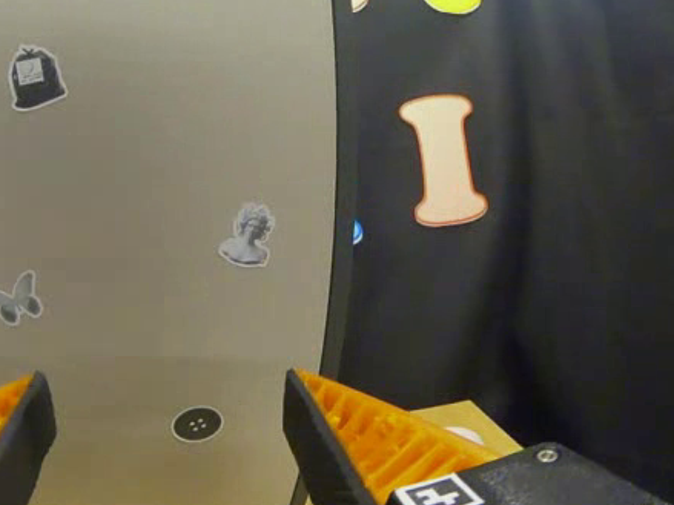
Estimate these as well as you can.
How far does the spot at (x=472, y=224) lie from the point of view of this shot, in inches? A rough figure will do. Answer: Somewhere near 41 inches.
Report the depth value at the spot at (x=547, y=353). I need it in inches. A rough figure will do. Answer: Approximately 39 inches.
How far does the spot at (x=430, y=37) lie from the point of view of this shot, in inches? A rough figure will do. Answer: About 40 inches.
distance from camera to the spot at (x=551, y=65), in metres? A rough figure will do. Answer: The camera is 1.01 metres from the spot at (x=551, y=65).
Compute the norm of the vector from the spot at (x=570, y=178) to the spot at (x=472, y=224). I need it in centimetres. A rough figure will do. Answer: Close to 25 centimetres.
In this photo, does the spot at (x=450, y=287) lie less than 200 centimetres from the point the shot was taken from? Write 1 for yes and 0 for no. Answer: 1
